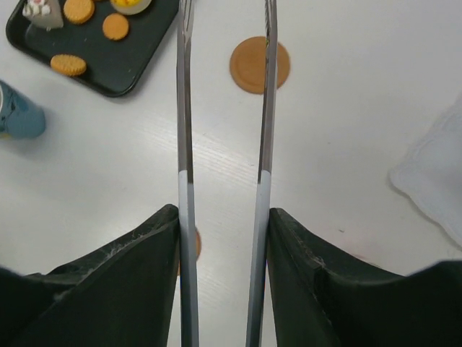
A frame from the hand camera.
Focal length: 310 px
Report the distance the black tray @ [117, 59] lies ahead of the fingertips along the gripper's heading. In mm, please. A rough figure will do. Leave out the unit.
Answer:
369
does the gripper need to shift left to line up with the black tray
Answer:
Yes
